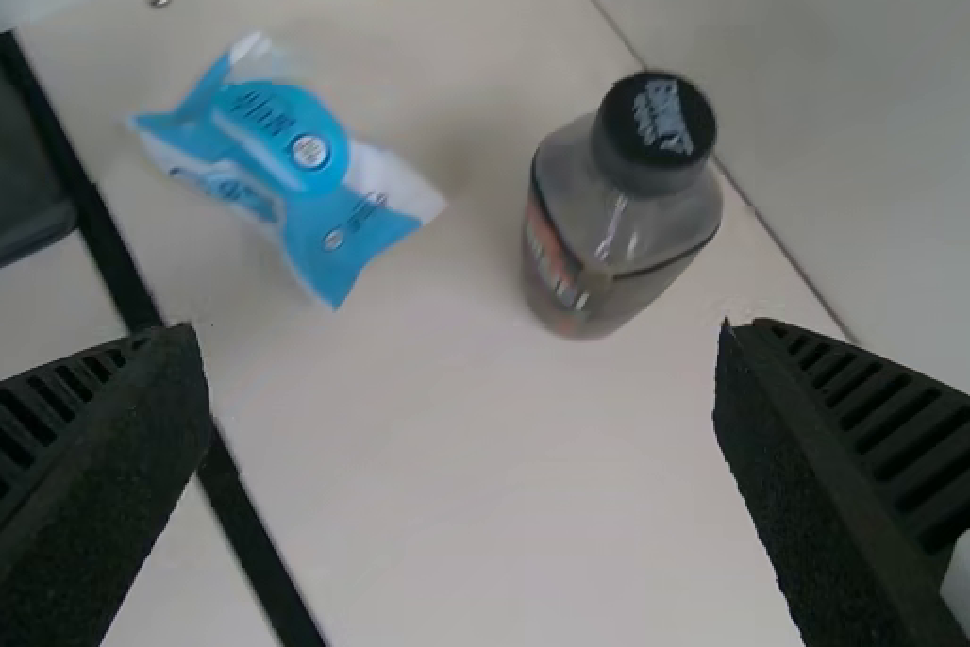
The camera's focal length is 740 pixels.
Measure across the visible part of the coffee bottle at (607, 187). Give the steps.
True size: about 7.3 cm
Opposite edges: (560, 127), (676, 276)
Size in pixels = sqrt((676 - 560)^2 + (276 - 127)^2) = 189 px
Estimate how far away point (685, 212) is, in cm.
26.3
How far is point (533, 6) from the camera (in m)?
0.448
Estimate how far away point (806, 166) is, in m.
0.370
